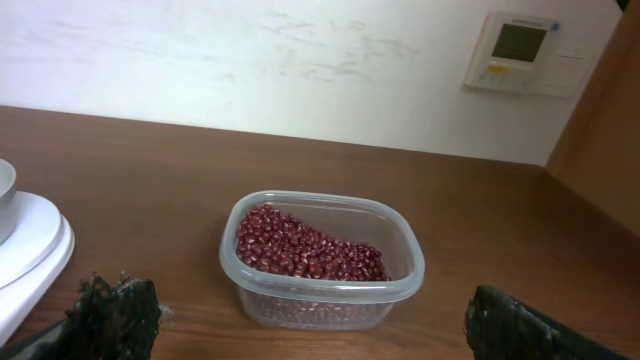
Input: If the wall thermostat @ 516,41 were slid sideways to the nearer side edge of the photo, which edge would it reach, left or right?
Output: Right.
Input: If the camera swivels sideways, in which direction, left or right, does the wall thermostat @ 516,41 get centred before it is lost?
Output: Right.
